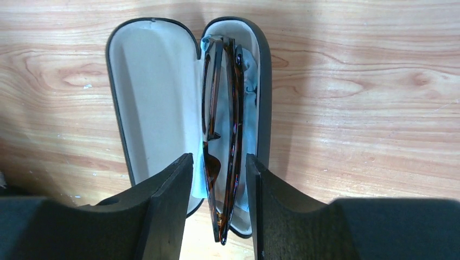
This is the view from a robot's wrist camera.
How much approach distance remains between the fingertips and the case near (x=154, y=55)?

5.4 cm along the approach axis.

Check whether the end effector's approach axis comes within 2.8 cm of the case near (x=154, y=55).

no

